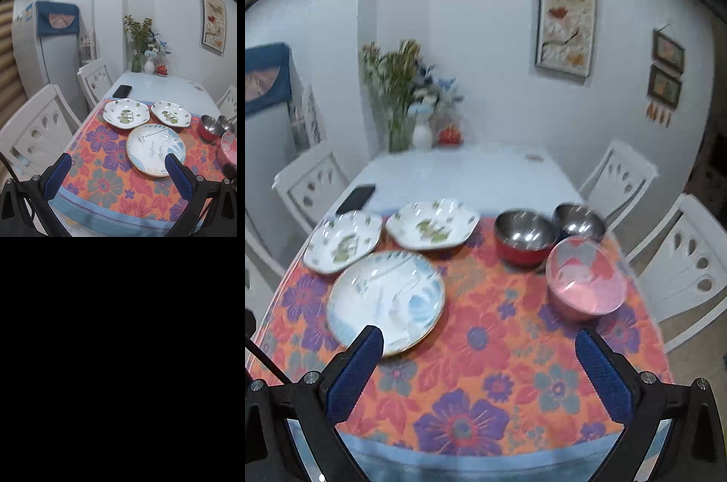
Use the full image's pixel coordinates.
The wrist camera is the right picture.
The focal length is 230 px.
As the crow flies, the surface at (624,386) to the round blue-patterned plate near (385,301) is 35.7 cm.
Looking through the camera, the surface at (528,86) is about 84.5 cm away.
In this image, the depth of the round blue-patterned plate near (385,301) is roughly 33.9 cm.
